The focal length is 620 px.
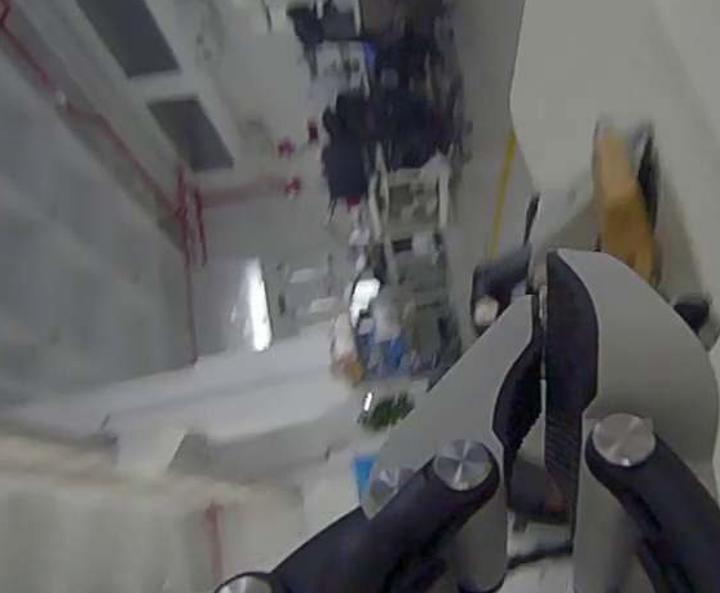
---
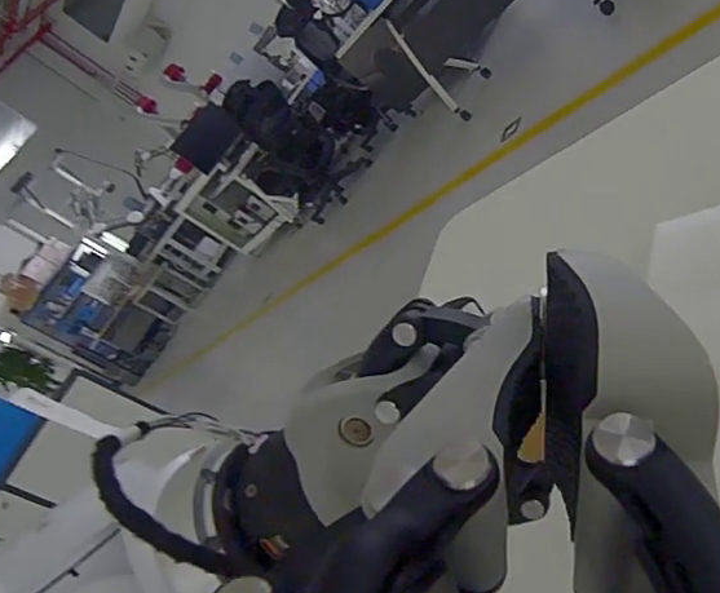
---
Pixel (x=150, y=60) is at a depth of 632 cm.
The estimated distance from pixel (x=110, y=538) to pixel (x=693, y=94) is 48 cm.
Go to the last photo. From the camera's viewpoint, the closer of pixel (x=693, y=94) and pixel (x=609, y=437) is pixel (x=609, y=437).
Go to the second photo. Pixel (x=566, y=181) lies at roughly 55 cm from the camera.
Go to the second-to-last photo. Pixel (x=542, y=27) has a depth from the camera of 51 cm.
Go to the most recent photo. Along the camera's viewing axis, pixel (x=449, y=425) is 10 cm out.
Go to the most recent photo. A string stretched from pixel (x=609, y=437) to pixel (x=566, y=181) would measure 51 cm.
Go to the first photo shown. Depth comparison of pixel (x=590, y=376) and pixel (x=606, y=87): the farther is pixel (x=606, y=87).
